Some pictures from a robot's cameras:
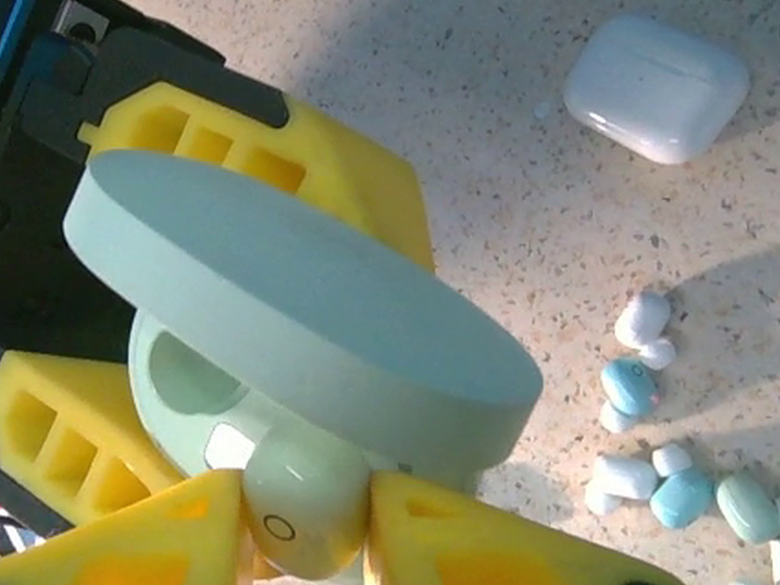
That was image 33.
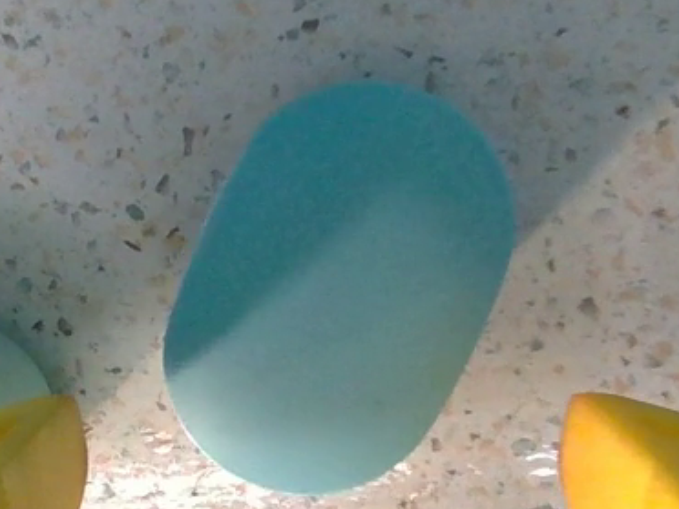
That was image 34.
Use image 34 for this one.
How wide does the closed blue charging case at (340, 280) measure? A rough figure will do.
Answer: 4 cm
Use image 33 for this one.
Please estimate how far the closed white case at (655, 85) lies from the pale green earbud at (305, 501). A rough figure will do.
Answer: 23 cm
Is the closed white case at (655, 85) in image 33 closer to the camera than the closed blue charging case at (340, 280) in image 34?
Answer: No
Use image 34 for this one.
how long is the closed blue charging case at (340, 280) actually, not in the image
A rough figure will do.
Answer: 6 cm
